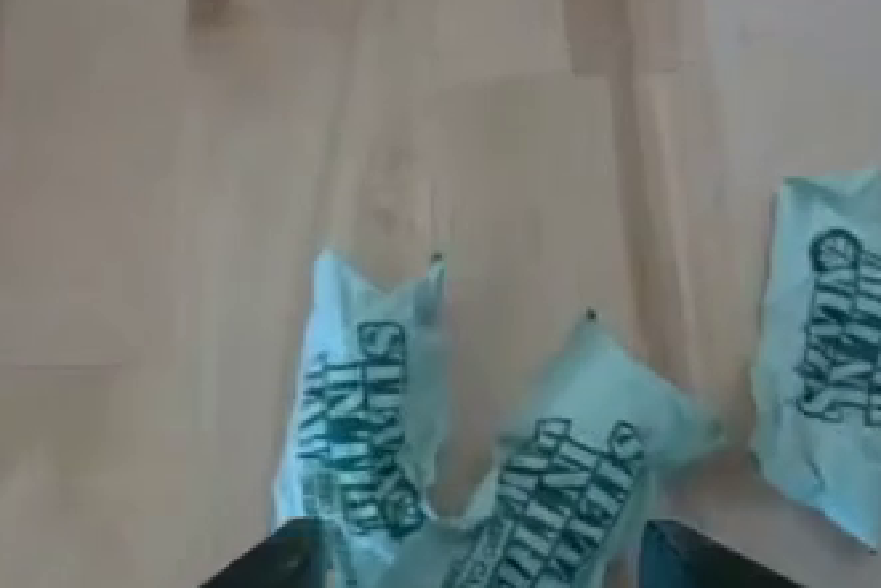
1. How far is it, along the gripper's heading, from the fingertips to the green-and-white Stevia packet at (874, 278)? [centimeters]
about 2.9cm
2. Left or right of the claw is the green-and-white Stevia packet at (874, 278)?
right
